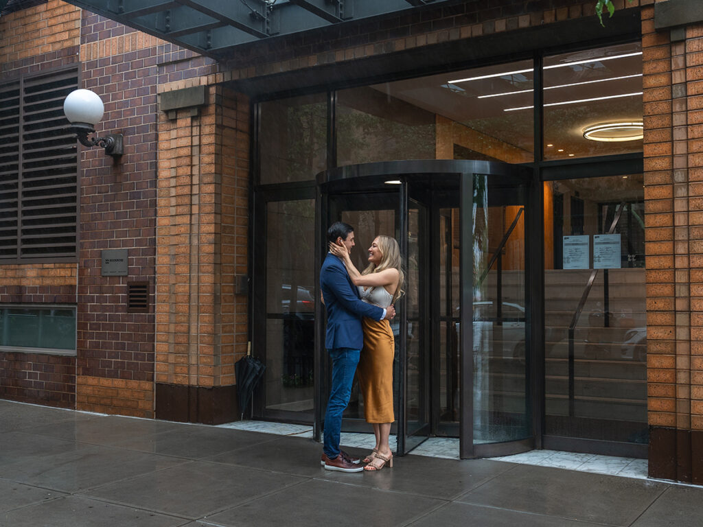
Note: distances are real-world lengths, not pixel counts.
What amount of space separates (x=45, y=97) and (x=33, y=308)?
9.37 ft

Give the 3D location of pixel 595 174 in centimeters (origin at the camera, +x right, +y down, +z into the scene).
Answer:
(223, -81, 659)

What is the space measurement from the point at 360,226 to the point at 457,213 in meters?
1.01

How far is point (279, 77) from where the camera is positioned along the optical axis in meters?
7.95

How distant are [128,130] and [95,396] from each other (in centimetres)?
331

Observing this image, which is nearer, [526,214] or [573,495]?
[573,495]

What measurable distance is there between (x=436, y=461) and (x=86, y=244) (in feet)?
17.5

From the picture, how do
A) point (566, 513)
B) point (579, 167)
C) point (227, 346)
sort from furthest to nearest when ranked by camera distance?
point (227, 346), point (579, 167), point (566, 513)

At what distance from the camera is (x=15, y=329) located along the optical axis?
9.89m

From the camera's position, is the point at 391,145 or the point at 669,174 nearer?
the point at 669,174

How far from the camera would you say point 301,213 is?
8.32m

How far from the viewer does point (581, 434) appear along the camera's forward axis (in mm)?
6574

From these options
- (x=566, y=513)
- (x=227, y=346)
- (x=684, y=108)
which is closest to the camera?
(x=566, y=513)

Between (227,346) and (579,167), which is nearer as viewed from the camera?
(579,167)

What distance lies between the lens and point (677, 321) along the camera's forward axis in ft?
18.2

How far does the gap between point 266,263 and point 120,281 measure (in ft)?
5.97

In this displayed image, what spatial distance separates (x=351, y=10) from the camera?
6.91 meters

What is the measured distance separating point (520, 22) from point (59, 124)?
20.4ft

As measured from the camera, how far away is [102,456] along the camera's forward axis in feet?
21.2

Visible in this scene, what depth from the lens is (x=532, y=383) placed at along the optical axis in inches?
263

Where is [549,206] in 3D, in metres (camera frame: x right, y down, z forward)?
(1.87, -0.54, 6.80)

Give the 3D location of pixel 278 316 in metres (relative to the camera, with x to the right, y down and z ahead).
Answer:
(-0.85, 0.62, 8.34)

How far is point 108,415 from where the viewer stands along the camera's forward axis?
28.6 feet
